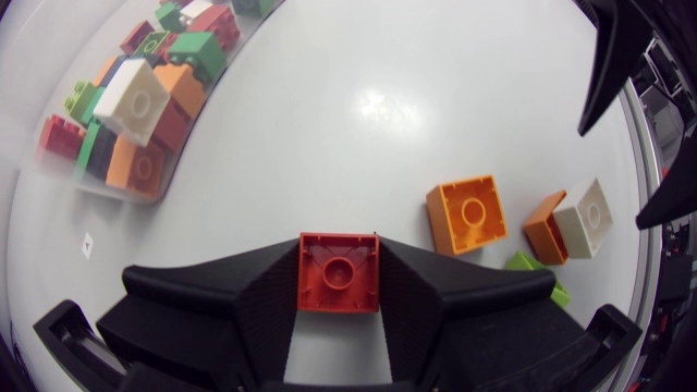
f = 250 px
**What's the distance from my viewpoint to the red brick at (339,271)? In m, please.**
0.094 metres

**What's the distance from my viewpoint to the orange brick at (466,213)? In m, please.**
0.105 metres

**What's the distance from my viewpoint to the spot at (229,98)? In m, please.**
0.144 metres

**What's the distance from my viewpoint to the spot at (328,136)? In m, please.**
0.134 metres

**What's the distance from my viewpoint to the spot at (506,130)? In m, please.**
0.136 metres

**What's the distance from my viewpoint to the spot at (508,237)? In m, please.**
0.114 metres

